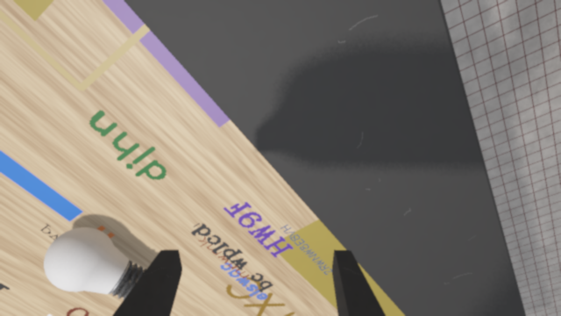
- the bulb @ 89,263 depth: 21.7 centimetres.
- more remote of the surface at 442,305 and the surface at 518,147: The surface at 518,147.
- distance between the bulb @ 89,263 and the surface at 518,147: 129.9 centimetres.
